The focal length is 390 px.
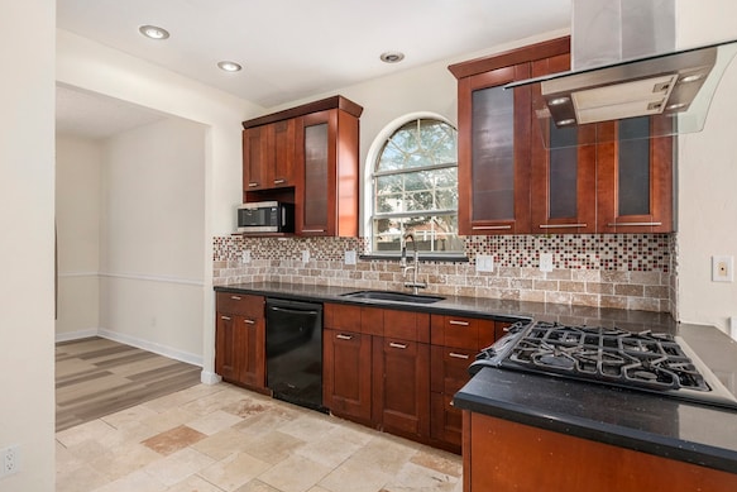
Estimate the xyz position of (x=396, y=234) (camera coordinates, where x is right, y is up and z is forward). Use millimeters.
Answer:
(249, 105, 3567)

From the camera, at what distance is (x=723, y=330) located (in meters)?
1.91

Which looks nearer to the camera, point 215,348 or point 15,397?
point 15,397

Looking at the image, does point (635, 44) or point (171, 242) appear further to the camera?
point (171, 242)

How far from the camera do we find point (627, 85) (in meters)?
1.26

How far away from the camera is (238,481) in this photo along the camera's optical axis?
225 cm

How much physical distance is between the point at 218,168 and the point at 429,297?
2.37 meters

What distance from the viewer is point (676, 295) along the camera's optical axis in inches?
81.1

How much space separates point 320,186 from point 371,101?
2.98 ft

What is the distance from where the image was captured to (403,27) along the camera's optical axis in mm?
2652

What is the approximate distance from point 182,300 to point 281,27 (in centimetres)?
324

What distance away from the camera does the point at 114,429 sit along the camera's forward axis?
2.85 metres

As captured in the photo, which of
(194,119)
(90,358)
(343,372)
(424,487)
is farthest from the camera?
(90,358)

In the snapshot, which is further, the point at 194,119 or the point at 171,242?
the point at 171,242

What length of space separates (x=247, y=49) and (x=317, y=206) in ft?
4.45

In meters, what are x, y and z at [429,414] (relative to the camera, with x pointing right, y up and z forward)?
(0.39, -1.08, 2.56)

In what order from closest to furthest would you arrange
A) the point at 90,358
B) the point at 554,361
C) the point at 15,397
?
the point at 554,361
the point at 15,397
the point at 90,358

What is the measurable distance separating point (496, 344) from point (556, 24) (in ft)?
7.46

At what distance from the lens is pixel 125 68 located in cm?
301

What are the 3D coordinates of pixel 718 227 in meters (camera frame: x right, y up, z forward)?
(1.66, 0.09, 1.90)

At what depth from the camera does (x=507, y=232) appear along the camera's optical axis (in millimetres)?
2571

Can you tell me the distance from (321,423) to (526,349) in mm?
2006

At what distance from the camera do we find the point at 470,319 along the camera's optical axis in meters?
2.40
